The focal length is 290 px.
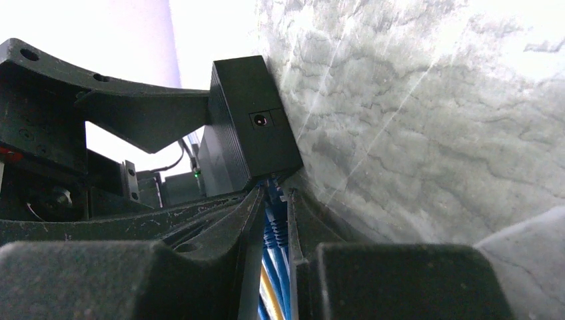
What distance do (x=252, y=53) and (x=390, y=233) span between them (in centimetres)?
13.8

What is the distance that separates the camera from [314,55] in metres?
0.12

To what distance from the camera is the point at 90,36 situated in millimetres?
555

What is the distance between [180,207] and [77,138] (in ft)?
0.26

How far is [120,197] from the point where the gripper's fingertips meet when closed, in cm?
9.7

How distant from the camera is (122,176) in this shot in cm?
19.7

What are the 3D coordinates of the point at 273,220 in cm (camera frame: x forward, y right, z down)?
(14.7, -0.7, 3.1)

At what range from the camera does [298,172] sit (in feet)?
0.49

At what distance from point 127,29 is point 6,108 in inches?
21.01

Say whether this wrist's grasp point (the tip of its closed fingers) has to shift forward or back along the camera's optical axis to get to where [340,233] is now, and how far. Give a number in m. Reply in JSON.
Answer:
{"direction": "back", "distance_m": 0.026}

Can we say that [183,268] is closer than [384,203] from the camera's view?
Yes

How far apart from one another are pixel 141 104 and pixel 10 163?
0.07 m

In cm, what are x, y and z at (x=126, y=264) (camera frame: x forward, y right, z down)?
(3.2, -1.8, 1.2)

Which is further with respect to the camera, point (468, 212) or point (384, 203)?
point (384, 203)

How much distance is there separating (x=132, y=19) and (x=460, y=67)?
2.179ft

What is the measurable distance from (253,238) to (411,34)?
7.3cm

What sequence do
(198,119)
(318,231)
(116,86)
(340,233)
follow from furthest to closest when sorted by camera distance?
(198,119) → (116,86) → (340,233) → (318,231)

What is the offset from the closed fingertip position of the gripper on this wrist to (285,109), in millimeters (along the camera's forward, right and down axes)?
(2, 5, -45)

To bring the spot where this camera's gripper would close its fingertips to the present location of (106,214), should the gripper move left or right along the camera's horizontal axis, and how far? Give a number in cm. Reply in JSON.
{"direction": "left", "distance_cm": 9.2}

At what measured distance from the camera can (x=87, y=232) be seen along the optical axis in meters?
0.11

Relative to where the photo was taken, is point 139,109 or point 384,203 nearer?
point 384,203

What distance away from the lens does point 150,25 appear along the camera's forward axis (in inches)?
23.03

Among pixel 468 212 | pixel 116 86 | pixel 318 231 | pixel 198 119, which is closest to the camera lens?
pixel 468 212

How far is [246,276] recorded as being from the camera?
0.08 m

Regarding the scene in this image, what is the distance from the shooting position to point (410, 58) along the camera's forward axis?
0.242 ft

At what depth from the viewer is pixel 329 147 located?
4.65 inches

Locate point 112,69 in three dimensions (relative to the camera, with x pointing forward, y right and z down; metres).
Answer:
(0.600, -0.368, -0.187)
